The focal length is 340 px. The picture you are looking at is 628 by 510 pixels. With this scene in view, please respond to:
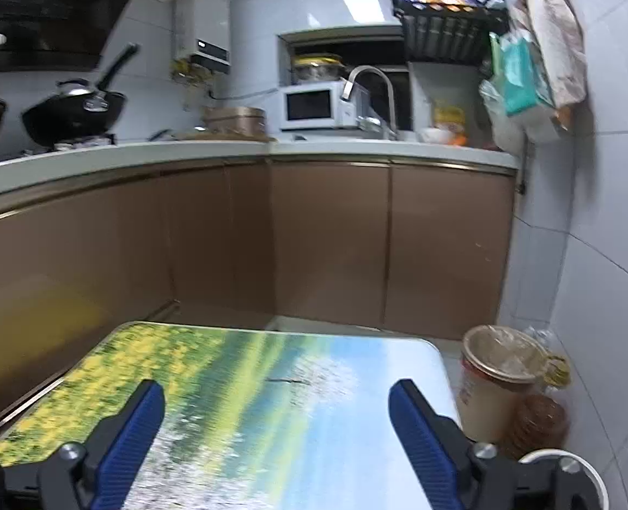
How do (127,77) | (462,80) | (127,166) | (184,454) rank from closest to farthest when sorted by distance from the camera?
(184,454), (127,166), (127,77), (462,80)

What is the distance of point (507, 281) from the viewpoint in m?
1.053

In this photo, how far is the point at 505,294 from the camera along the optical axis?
1.074m

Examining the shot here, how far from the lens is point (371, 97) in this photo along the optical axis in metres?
1.715

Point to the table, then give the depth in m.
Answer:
(227, 468), 0.287 m

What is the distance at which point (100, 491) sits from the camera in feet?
0.165

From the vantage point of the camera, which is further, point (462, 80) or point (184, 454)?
point (462, 80)

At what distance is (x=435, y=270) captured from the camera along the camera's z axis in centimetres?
116.8

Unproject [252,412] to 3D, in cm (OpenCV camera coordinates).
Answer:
(-7.4, 19.4, 37.6)

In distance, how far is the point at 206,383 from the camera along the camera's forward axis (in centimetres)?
42.5

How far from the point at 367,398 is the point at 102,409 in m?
0.361

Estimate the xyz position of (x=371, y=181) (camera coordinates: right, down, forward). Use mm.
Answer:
(204, -261, 1156)

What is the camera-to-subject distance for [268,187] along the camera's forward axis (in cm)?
125.4

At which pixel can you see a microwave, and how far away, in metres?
[314,107], 1.644 metres

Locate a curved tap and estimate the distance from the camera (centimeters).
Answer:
(392,106), 141.6 centimeters

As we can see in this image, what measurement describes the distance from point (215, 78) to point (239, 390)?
1831mm

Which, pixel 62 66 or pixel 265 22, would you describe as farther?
pixel 265 22

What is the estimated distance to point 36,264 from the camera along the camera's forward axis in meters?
0.405

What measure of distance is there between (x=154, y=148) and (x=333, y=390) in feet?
1.979

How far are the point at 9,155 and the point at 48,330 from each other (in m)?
0.726
